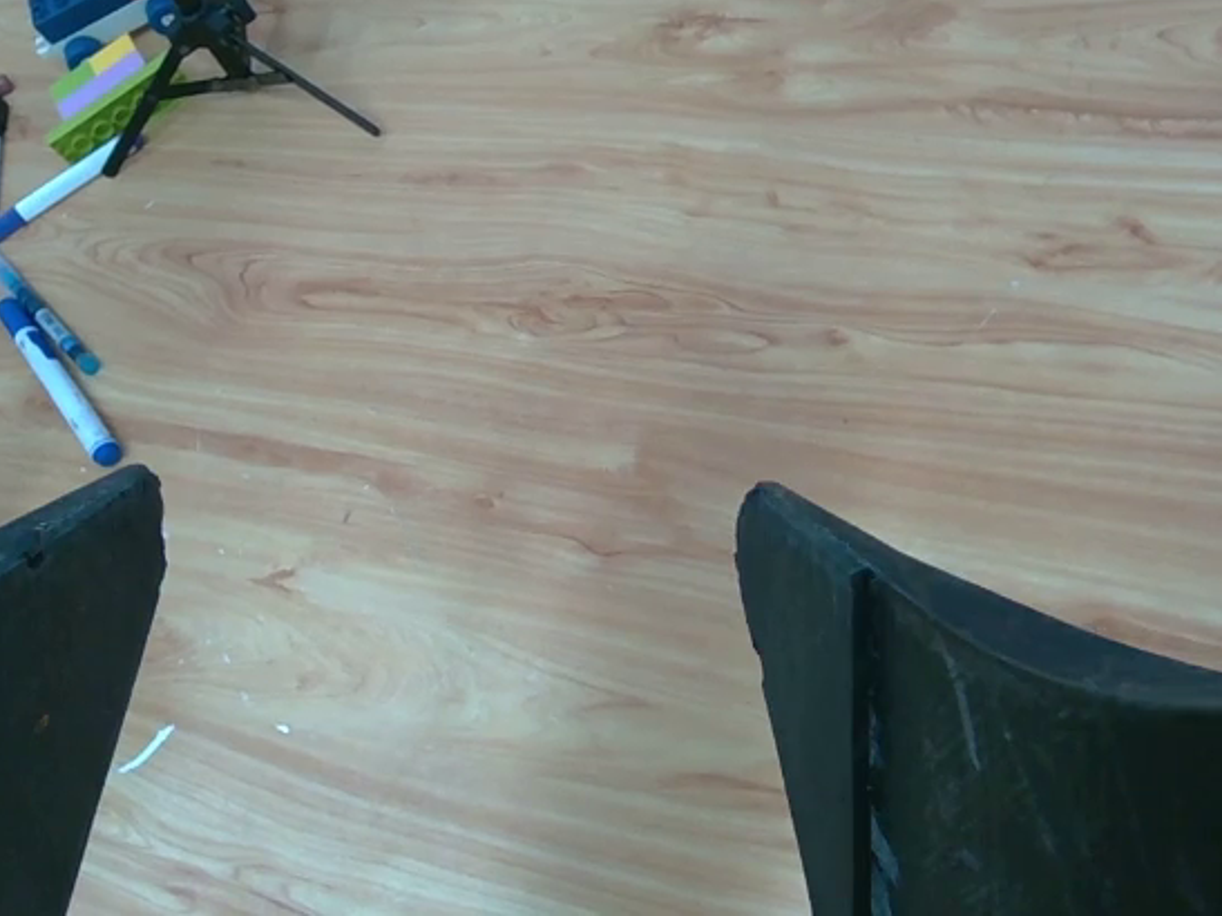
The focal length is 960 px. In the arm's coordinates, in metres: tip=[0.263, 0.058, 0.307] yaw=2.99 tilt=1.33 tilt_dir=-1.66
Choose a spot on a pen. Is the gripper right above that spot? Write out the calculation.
Pen: at (79, 412)
Where the gripper would land: (650, 704)
Offset right in the picture ~ -0.305 m
Offset up in the picture ~ 0.164 m
Picture right, in the arm's axes = (cos(yaw), sin(yaw)) = (cos(2.99), sin(2.99)) = (-0.989, 0.151)
Picture up, in the arm's axes = (-sin(yaw), cos(yaw)) = (-0.151, -0.989)
Move = offset right * picture right + offset up * picture up = -0.305 * (-0.989, 0.151) + 0.164 * (-0.151, -0.989) = (0.277, -0.208) m
Goal = tip + move = (0.263, 0.058) + (0.277, -0.208) = (0.540, -0.150) m
Distance to move = sqrt(0.277**2 + (-0.208)**2) = 0.346 m
Lined up (within 0.02 m)? 0.346 >= 0.02, so no
